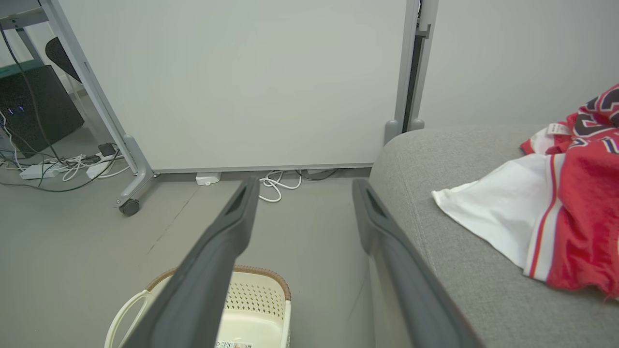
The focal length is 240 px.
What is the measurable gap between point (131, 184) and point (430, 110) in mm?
1080

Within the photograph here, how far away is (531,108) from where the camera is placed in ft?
2.195

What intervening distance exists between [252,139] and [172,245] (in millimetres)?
424

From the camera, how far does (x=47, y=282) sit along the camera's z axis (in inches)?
25.66

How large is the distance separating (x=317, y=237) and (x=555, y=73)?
80.0cm

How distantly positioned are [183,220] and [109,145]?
2.715 feet

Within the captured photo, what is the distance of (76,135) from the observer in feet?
5.470

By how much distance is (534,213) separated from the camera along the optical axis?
0.227 m

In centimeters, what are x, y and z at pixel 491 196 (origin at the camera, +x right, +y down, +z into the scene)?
(20.1, 2.7, 25.4)

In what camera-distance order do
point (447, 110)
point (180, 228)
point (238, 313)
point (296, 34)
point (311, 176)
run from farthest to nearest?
point (311, 176) → point (180, 228) → point (447, 110) → point (296, 34) → point (238, 313)

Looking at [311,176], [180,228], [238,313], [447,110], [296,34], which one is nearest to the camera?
[238,313]

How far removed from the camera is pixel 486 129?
1.357 feet

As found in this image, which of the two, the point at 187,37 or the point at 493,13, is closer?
the point at 493,13

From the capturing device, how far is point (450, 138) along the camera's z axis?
0.399 meters

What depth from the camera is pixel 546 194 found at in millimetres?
233

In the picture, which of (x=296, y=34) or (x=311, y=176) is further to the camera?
(x=311, y=176)

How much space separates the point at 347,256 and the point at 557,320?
0.496 m

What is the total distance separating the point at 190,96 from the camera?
0.758 meters

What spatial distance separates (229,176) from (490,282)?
94.1cm

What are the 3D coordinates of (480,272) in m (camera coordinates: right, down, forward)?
(0.159, 0.092, 0.212)

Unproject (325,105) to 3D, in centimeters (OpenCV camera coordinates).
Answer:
(5.4, -20.8, 73.6)

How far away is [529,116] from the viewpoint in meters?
0.683

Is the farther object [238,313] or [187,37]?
[187,37]
